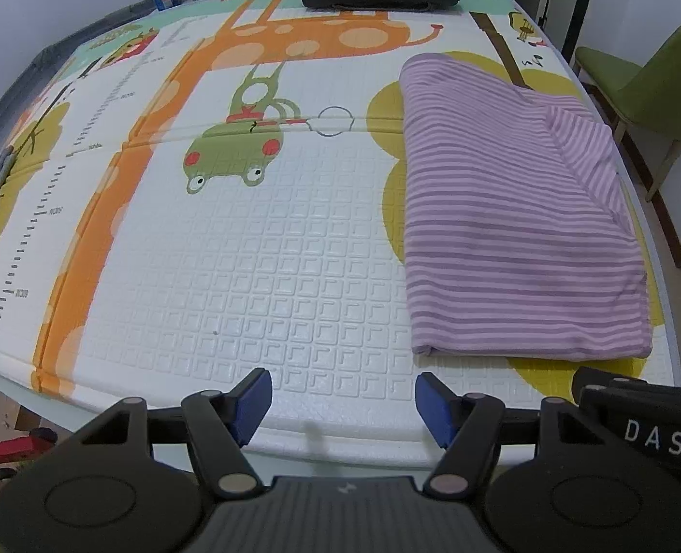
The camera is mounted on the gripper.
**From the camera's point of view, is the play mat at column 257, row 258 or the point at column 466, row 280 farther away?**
the play mat at column 257, row 258

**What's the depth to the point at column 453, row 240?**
23.4 centimetres

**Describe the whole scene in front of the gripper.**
A white padded mat printed with cartoon animals, including an orange giraffe-like figure and a green frog, covers the work surface. A folded piece of striped purple fabric lies on the right side of it. A black two-fingered gripper with blue tips is at the bottom, and a green chair stands at the upper right.

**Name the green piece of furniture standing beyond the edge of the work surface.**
A chair

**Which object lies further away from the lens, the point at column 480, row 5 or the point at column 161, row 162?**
the point at column 480, row 5

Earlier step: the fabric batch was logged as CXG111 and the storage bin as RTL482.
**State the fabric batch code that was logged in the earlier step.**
The fabric batch was logged as CXG111.

